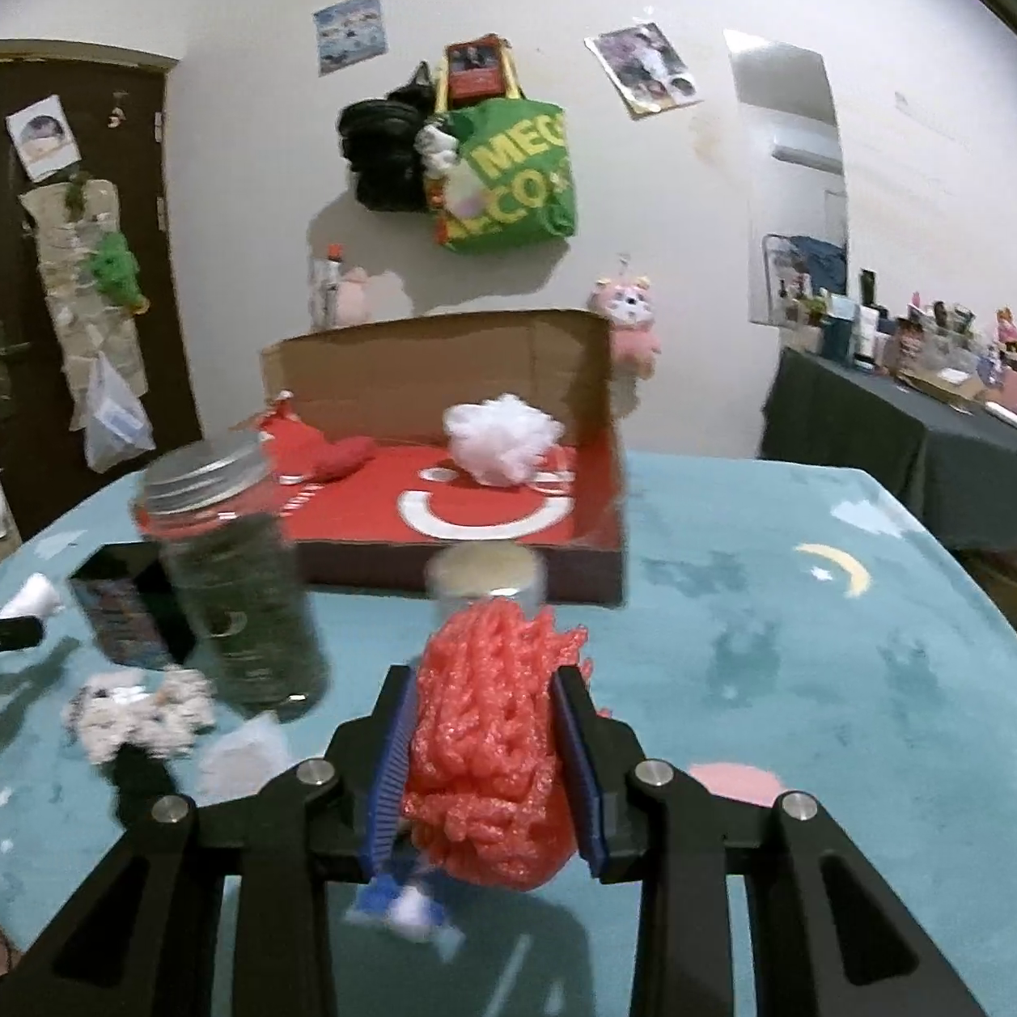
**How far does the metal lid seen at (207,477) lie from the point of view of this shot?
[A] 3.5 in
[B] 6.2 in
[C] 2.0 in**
B

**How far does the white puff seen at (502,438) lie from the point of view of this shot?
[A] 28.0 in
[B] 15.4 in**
B

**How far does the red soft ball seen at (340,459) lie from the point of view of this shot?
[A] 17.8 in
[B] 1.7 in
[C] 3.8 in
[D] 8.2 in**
A

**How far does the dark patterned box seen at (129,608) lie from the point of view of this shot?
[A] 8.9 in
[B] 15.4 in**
A

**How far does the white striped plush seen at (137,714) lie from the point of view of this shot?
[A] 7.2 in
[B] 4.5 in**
A

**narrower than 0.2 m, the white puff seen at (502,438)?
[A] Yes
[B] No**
A

